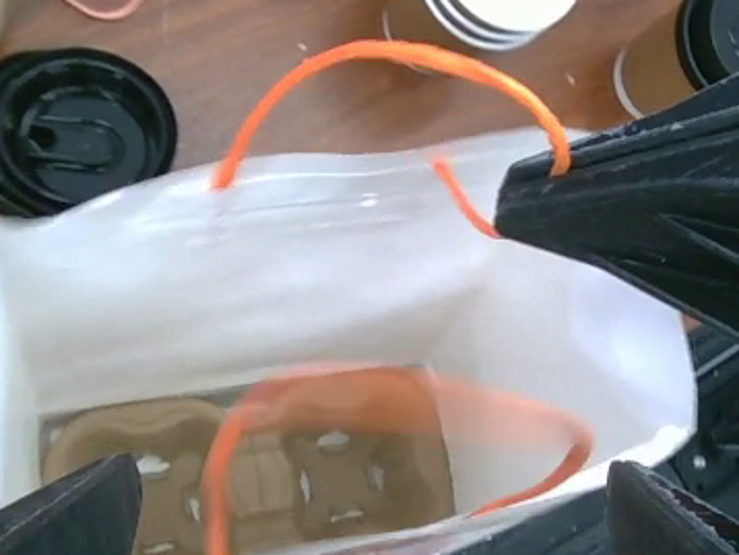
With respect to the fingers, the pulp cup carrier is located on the left.
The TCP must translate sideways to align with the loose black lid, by 166 millimetres to the left.
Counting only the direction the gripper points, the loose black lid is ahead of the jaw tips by 269 millimetres.
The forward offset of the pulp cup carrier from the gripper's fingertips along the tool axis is 167 millimetres.
